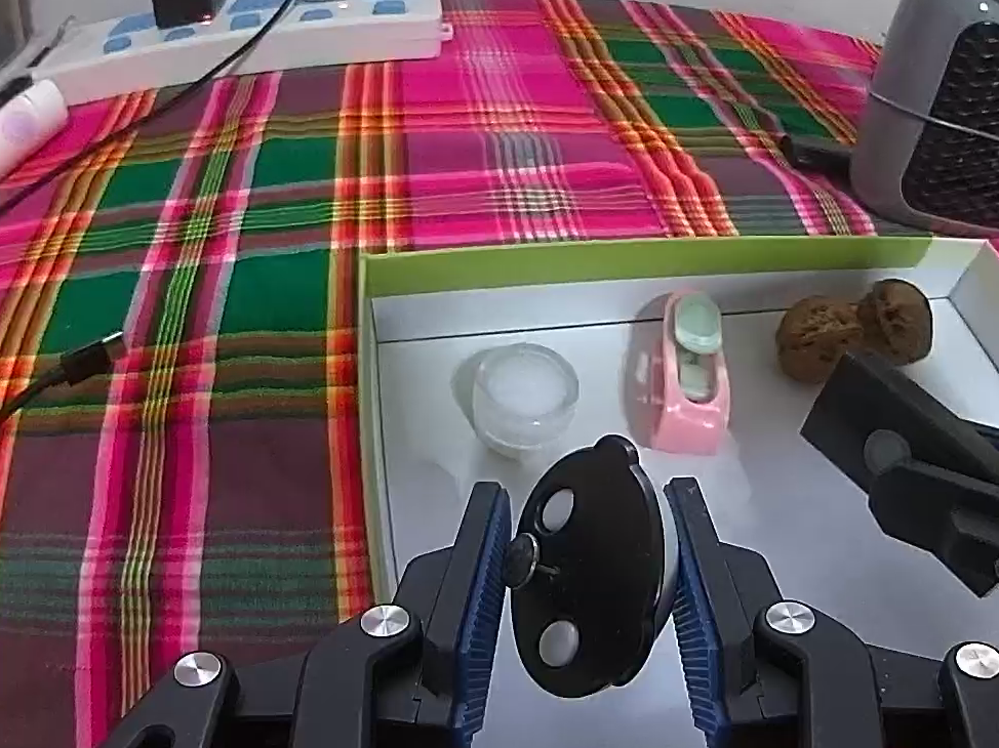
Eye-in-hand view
Prompt: A sideways reach starts at the pink tape dispenser and ends at the grey fan heater. Which image direction is that, left or right?
Response: Right

Prompt: If the camera were centred on the grey fan heater and should pan to centre the pink tape dispenser, which pan direction would be an error, left or right?
Response: Right

Prompt: A caption banner slides in from one edge of the photo. From which edge, top or bottom, must it come to cover the grey fan heater before the pink tape dispenser?
Response: Top

